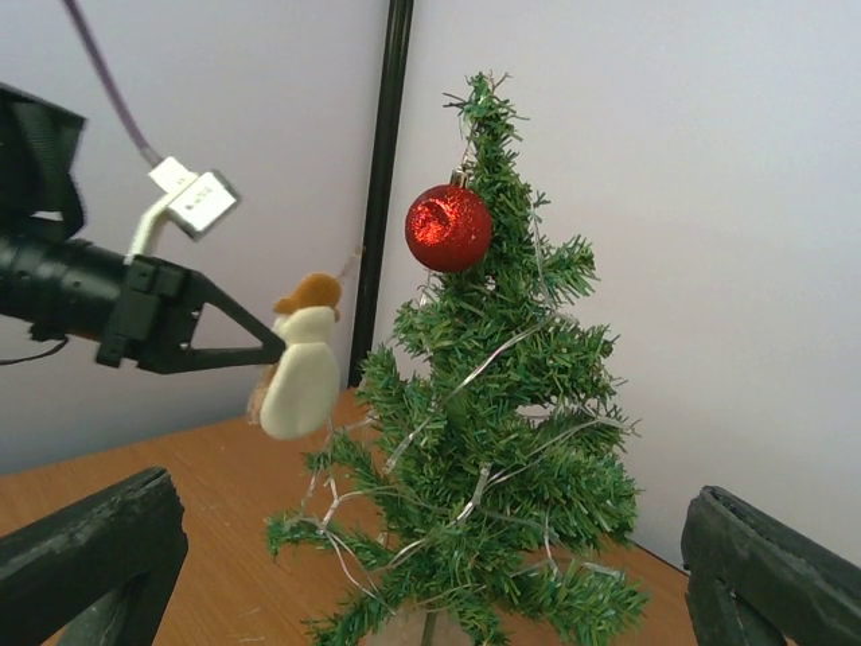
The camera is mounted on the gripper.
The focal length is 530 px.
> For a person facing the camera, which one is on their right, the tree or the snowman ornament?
The snowman ornament
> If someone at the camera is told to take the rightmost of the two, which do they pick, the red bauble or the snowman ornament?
The red bauble
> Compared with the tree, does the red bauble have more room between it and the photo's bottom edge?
Yes
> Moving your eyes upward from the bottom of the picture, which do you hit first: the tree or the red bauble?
The tree
